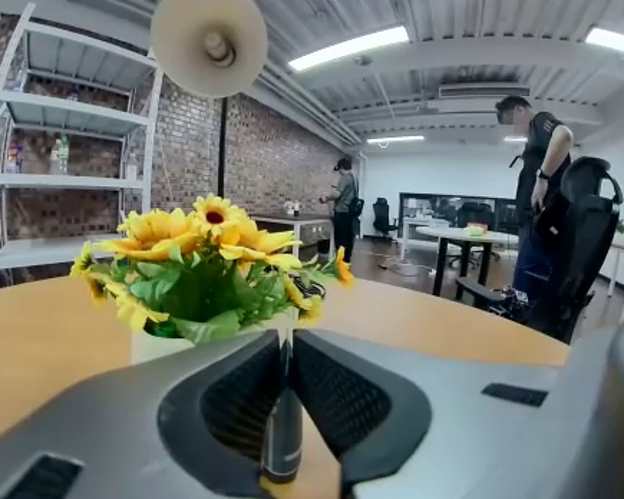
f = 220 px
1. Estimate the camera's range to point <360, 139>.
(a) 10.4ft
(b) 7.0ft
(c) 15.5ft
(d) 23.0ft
c
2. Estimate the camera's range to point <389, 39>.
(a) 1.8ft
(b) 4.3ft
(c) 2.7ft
b
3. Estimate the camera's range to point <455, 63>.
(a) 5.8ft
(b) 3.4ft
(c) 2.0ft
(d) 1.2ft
a
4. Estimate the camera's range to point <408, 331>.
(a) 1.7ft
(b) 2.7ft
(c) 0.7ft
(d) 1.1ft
d
